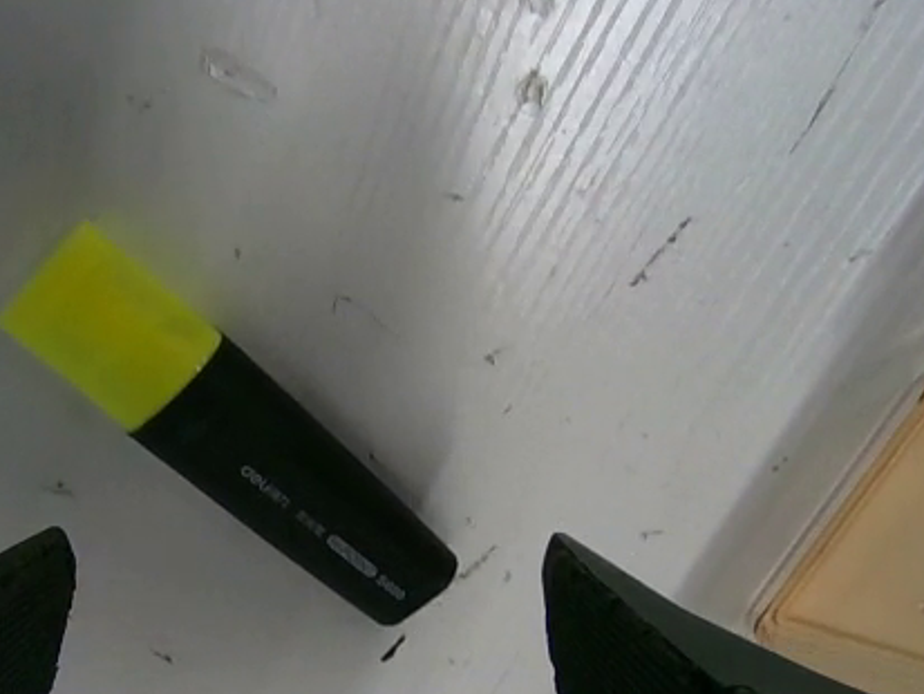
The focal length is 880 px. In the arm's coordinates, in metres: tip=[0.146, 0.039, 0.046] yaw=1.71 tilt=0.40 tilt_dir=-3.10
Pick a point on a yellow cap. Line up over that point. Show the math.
Yellow cap: at (95, 314)
Where the gripper would land: (303, 475)
Offset right in the image ≈ -0.036 m
Offset up in the image ≈ 0.033 m
Image right, in the arm's axes = (cos(yaw), sin(yaw)) = (cos(1.71), sin(1.71)) = (-0.139, 0.990)
Image up, in the arm's axes = (-sin(yaw), cos(yaw)) = (-0.990, -0.139)
Move = offset right × image right + offset up × image up = -0.036 × (-0.139, 0.990) + 0.033 × (-0.990, -0.139) = (-0.028, -0.040) m
Target = tip + move = (0.146, 0.039) + (-0.028, -0.040) = (0.118, -0.001) m
Distance to move = √((-0.028)² + (-0.040)²) = 0.049 m
Lined up to begin with (within 0.02 m)? 0.049 ≥ 0.02, so no
